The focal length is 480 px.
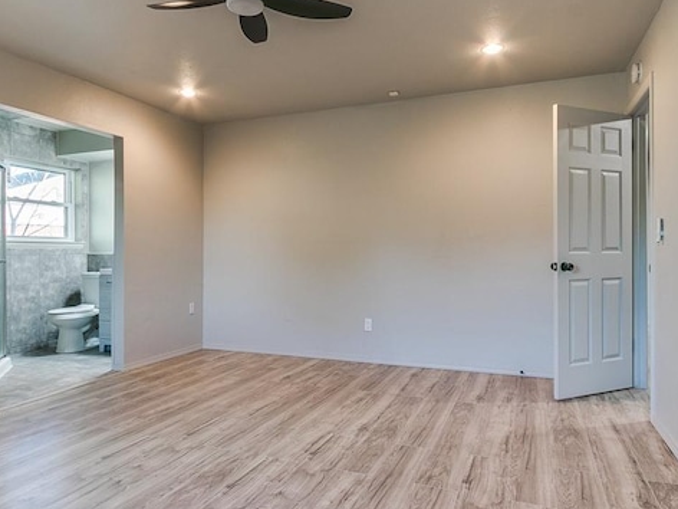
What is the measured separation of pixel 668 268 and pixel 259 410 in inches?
100

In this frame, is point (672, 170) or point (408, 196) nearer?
point (672, 170)

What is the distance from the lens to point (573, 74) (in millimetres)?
3748

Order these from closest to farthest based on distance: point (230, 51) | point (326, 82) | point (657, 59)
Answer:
point (657, 59)
point (230, 51)
point (326, 82)

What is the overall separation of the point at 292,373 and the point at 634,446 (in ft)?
8.36

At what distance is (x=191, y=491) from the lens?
84.6 inches

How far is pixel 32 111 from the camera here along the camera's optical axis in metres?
3.40

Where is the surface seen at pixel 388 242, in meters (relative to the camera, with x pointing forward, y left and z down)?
(4.48, -0.47, -0.12)

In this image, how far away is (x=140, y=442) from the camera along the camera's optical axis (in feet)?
8.80

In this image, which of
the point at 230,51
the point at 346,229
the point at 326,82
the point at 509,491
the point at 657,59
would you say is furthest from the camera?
the point at 346,229

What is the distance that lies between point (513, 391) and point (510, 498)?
1.62 m

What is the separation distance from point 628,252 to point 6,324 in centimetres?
564

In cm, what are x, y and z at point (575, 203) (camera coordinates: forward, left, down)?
(341, -169, -37)

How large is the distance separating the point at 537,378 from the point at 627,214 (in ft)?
4.81

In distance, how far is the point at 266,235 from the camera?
4.96 metres

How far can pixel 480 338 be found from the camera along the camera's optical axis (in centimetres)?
416

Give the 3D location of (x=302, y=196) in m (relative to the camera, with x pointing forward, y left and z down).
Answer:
(4.81, 0.37, -0.59)

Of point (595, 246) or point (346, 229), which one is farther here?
point (346, 229)

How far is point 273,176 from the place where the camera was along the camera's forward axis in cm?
491

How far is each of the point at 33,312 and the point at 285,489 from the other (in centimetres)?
430

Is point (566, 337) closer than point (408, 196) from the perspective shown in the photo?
Yes

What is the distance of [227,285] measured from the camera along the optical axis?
5137mm

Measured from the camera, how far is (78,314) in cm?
498
